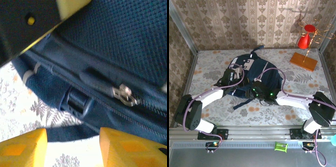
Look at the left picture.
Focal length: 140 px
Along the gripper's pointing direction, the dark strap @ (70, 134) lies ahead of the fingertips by 8.9 centimetres.
